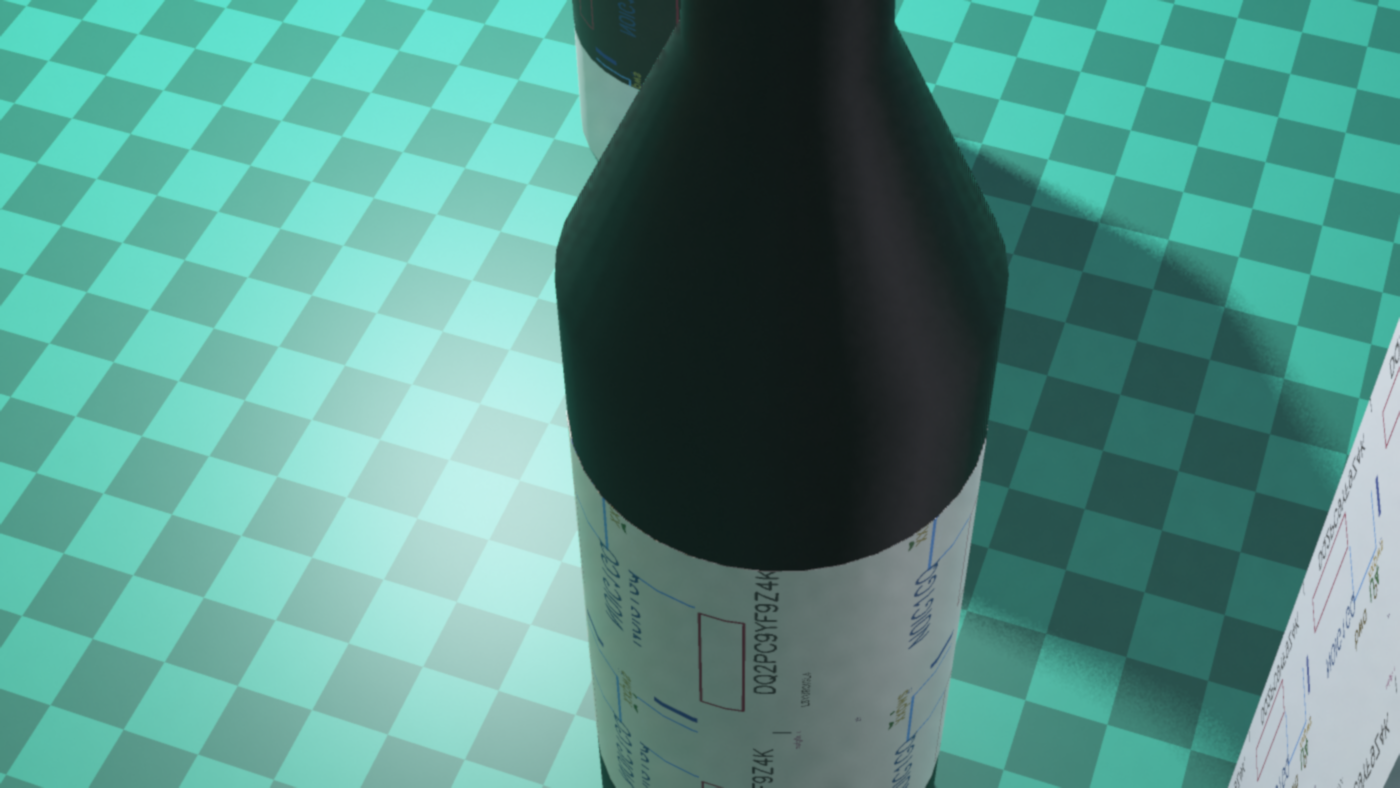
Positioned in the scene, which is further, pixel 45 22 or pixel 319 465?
pixel 45 22

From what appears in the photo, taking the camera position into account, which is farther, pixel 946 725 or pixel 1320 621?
pixel 946 725

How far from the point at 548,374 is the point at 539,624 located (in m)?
0.081

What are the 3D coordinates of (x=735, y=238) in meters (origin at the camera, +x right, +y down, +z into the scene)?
(0.005, -0.023, 0.323)

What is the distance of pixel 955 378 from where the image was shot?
0.344 metres

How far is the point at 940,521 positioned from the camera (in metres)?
0.374

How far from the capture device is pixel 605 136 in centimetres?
62.7

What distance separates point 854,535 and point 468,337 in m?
0.256

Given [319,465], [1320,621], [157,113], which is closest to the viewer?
[1320,621]

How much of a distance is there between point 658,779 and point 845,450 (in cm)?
12.2

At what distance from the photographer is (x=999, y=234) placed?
360 mm

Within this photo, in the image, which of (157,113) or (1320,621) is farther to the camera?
(157,113)

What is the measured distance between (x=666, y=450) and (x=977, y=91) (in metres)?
0.338

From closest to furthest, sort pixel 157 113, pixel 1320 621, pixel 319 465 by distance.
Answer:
pixel 1320 621 < pixel 319 465 < pixel 157 113

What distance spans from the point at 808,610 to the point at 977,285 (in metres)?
0.068

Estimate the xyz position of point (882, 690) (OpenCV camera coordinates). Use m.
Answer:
(0.034, 0.056, 0.405)

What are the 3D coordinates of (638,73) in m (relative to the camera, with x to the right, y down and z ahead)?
(-0.017, -0.089, 0.596)

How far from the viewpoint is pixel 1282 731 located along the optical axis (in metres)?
0.395

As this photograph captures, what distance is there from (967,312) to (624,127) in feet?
0.203

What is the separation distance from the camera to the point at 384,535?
1.820 feet

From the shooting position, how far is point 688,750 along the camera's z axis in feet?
1.376

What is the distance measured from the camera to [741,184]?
0.318 m

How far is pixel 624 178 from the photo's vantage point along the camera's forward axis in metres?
0.335
